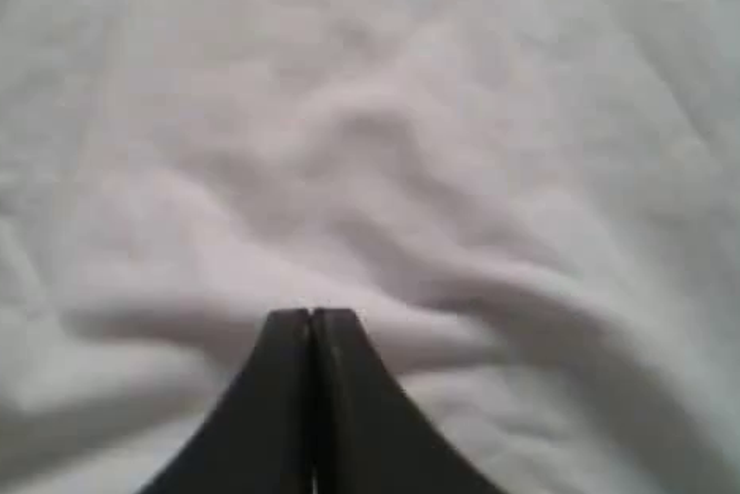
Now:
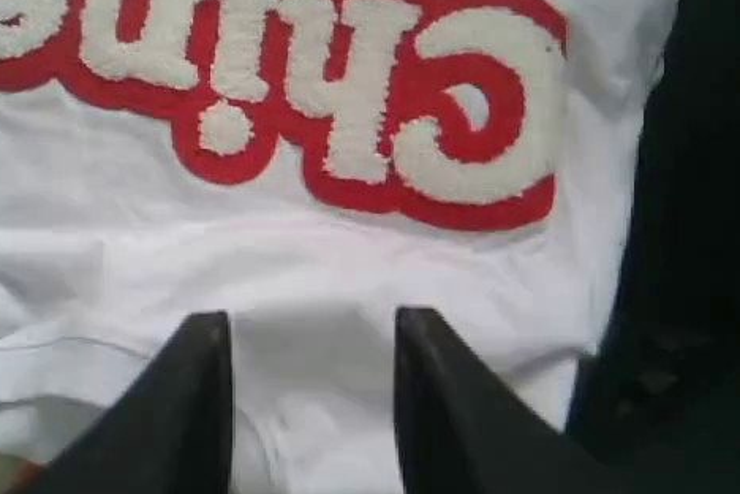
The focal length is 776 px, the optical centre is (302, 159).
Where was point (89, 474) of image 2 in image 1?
on the gripper
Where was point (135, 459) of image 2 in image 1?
on the gripper
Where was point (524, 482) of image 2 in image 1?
on the gripper
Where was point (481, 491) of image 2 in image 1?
on the gripper
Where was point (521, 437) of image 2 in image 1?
on the gripper
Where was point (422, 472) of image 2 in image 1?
on the gripper
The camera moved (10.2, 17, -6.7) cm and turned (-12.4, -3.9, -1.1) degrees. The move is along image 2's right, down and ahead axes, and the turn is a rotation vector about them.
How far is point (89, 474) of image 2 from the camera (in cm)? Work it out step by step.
Same point in image 1: it moves with the camera, so can't triangulate
Estimated depth ≈ 7.4 cm
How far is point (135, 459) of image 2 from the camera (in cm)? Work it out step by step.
Same point in image 1: it moves with the camera, so can't triangulate
Estimated depth ≈ 7.7 cm
